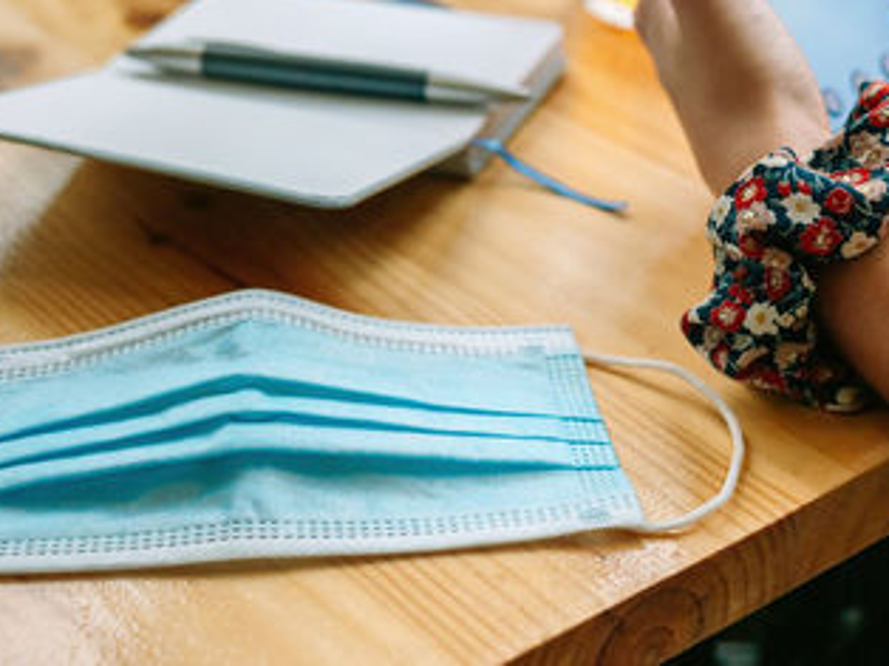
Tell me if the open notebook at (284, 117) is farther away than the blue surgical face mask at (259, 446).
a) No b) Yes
b
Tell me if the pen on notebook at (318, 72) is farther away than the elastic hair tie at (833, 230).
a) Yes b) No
a
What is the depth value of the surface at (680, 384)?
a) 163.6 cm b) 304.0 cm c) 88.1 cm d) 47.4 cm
d
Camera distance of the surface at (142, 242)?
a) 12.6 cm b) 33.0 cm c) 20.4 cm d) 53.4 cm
d
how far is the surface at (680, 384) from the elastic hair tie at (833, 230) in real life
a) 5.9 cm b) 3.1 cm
a
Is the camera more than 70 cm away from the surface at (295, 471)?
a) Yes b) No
b
